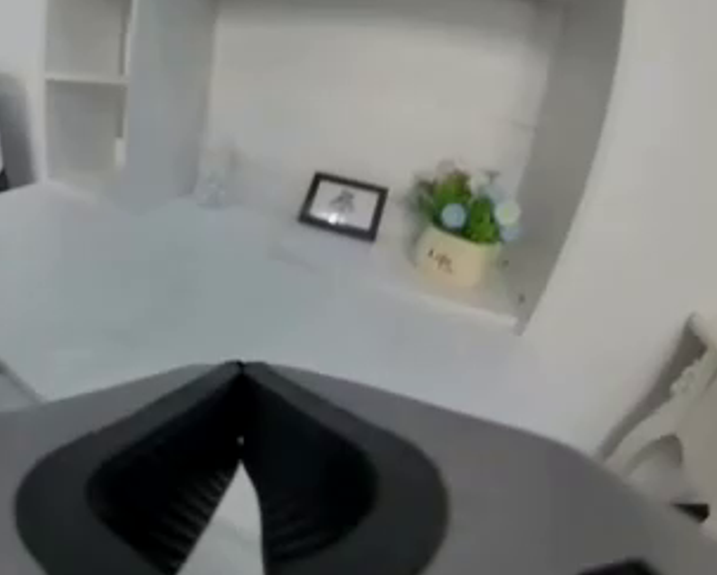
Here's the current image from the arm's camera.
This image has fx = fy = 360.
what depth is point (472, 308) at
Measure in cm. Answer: 55.7 cm
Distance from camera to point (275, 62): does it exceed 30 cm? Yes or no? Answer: yes
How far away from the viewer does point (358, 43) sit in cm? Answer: 57.7 cm
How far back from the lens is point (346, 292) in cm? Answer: 53.6 cm
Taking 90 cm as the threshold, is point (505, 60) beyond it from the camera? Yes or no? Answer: no
